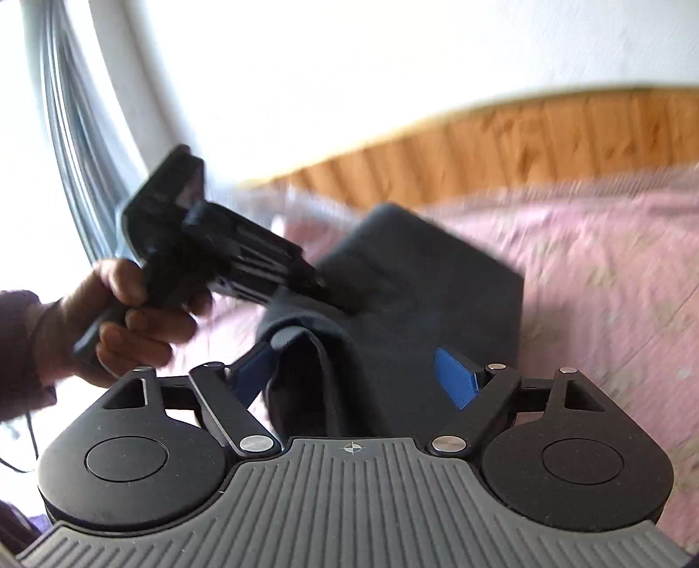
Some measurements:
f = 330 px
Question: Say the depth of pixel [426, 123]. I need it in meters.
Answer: 0.529

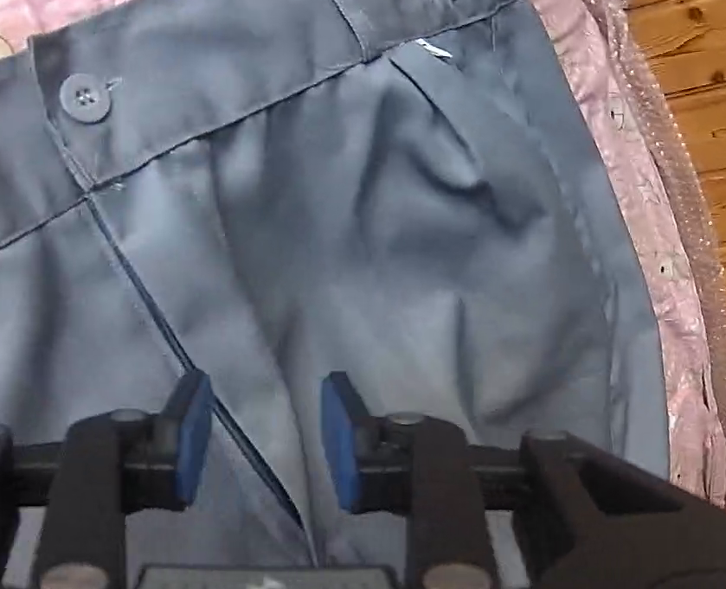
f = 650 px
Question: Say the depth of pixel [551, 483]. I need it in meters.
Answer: 0.086

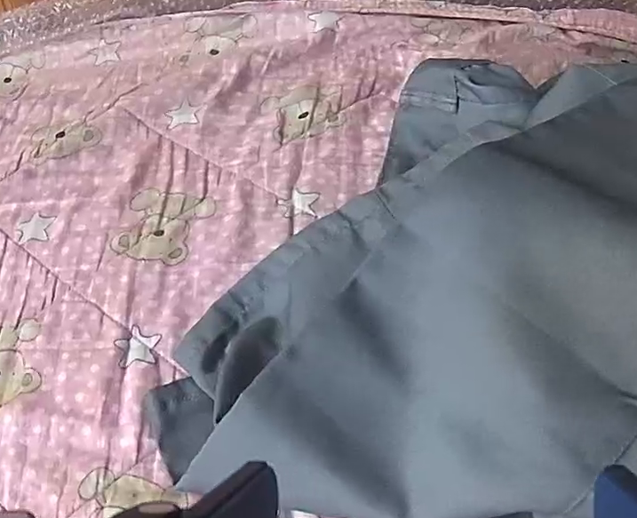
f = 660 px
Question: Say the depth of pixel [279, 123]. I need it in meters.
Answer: 0.453

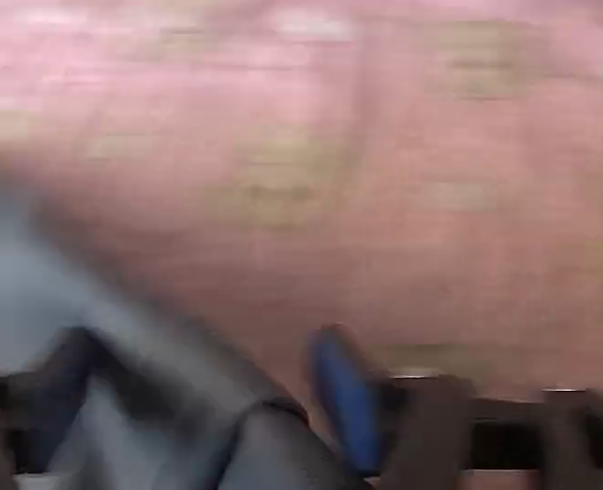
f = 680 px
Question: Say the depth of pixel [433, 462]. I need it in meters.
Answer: 0.078

